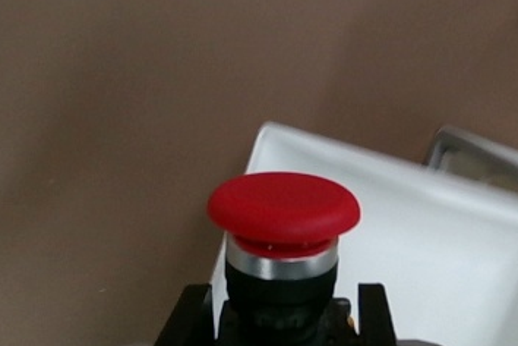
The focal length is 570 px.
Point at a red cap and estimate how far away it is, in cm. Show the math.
Location: (286, 205)
Endpoints: (209, 215), (360, 215)
Size in the image = 360 - 209 = 151 px
True size ≈ 3.8 cm
Depth = focal length × true size / size in the image = 570 × 3.8 / 151 = 14.3 cm
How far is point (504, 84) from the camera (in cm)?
45.9
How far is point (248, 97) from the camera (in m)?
0.432
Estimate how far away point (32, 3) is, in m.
0.398
